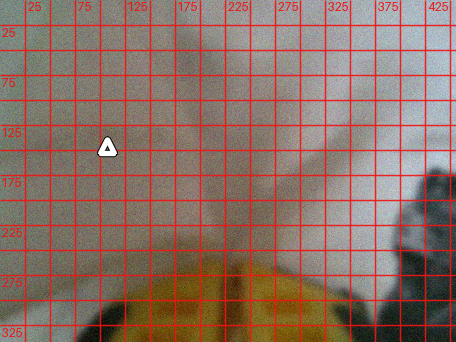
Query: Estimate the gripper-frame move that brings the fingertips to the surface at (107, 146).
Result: Looks like 3.2 cm to the left, 4.6 cm up and 0.2 cm back.
